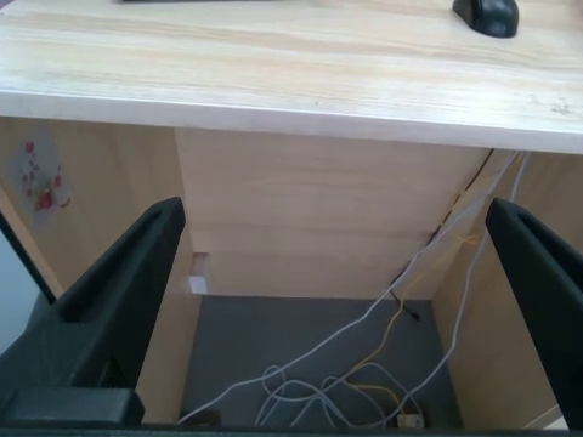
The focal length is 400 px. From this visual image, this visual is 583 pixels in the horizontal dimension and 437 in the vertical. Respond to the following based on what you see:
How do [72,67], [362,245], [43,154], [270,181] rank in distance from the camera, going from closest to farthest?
[72,67] < [43,154] < [270,181] < [362,245]

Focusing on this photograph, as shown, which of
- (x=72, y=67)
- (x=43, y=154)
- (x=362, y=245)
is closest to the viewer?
(x=72, y=67)

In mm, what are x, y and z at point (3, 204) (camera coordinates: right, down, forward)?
(-244, -12, 349)

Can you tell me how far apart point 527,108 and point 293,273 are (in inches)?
35.37

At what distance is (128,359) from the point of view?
0.303 feet

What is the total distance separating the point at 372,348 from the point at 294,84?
3.175ft

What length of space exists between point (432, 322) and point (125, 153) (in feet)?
3.240

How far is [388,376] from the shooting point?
3.574 ft

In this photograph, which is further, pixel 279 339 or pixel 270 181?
pixel 279 339

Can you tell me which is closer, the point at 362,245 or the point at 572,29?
the point at 572,29

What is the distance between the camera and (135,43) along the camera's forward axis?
1.173 ft

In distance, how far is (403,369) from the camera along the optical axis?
1.104 m

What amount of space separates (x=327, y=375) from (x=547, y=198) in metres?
0.693

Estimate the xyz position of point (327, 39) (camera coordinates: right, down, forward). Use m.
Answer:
(0.033, -0.165, 0.374)

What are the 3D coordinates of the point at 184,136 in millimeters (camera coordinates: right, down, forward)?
(-218, -165, 825)

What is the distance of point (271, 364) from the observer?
3.574 feet

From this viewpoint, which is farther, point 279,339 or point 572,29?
point 279,339

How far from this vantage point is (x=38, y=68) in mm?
317

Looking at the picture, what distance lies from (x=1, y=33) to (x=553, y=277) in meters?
0.439

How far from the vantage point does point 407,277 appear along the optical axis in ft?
3.811

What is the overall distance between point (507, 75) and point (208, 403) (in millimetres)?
988

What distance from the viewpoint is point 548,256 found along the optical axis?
102mm

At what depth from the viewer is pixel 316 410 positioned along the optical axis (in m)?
1.026
